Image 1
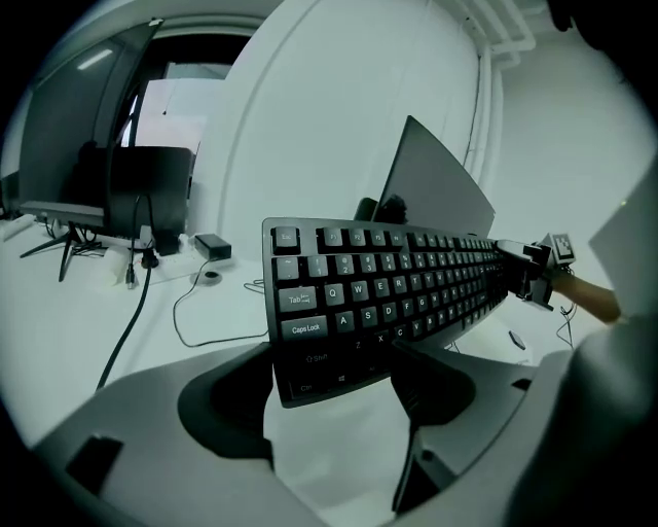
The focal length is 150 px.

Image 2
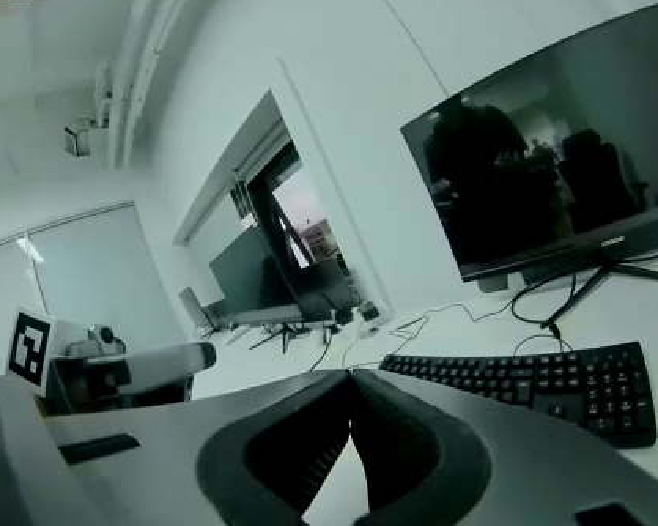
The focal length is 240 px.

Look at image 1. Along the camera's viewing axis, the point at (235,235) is 43.8 cm out.
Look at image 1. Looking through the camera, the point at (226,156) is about 32.4 cm away.
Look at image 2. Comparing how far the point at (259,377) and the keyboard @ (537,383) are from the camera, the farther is the point at (259,377).
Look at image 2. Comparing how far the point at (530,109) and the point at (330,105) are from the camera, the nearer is the point at (530,109).
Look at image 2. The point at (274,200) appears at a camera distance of 160.7 cm.
